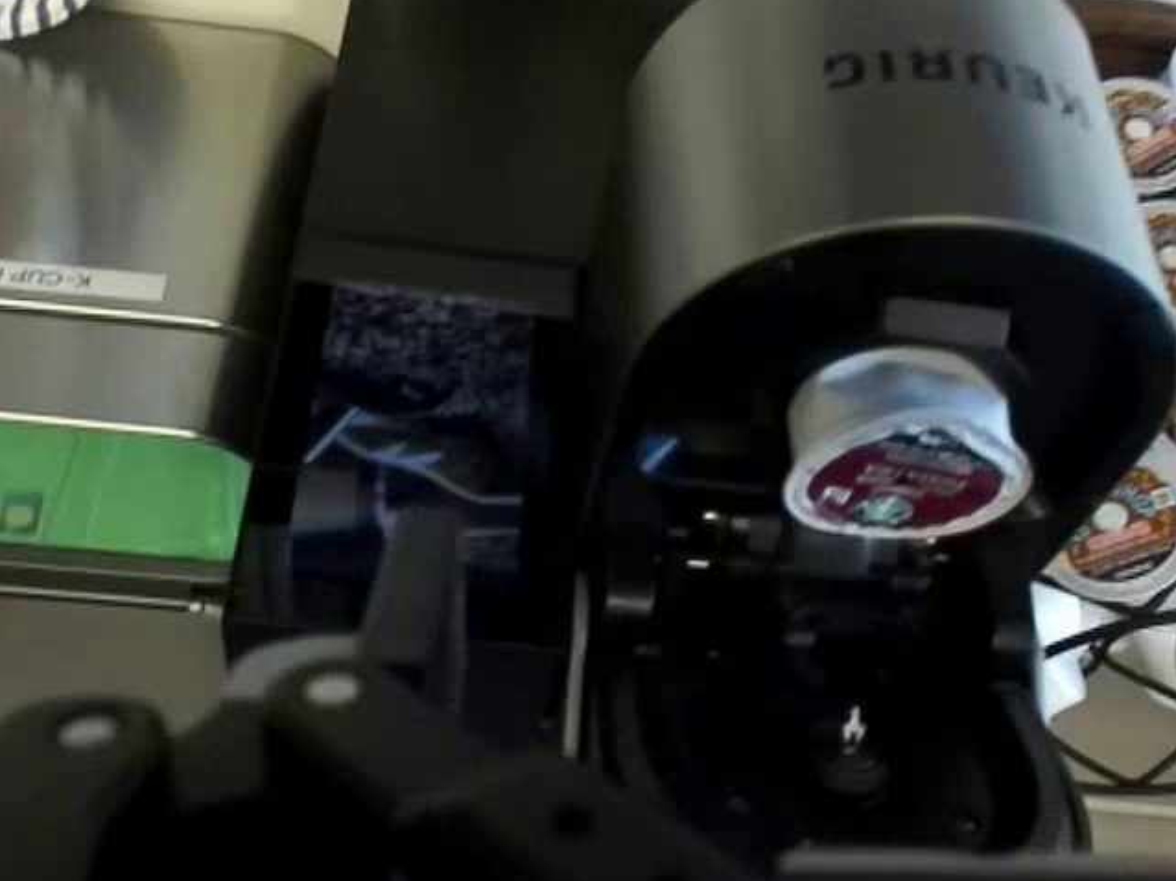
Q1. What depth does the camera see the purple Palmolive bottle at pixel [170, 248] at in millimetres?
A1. Can't see any purple Palmolive bottle

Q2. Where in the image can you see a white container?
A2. [902, 443]

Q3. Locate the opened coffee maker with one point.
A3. [835, 131]

